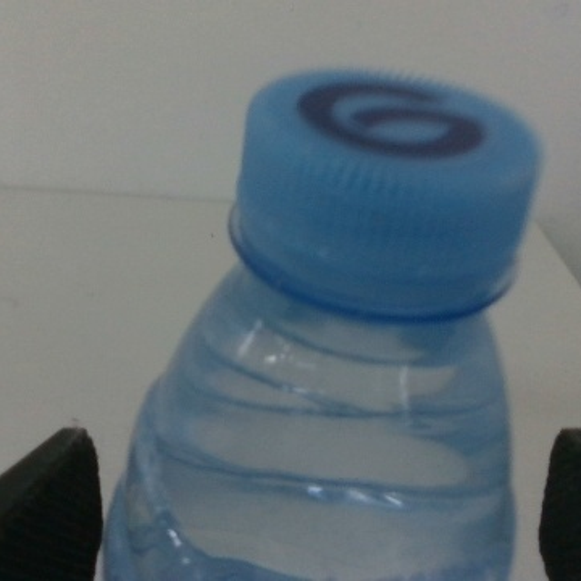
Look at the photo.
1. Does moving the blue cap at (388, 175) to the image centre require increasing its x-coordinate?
no
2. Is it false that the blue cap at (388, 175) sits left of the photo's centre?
yes
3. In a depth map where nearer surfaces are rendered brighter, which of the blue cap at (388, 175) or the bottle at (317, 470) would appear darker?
the blue cap
